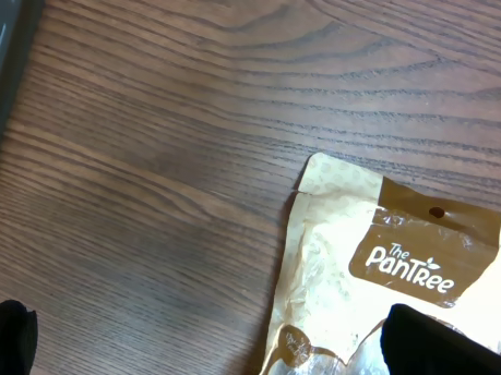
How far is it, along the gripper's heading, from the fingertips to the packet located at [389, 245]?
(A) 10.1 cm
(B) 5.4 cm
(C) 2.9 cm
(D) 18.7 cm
A
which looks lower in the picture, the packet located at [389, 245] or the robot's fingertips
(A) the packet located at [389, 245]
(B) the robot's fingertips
B
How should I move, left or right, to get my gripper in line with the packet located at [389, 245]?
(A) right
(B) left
A
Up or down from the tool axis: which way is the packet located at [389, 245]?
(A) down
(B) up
A
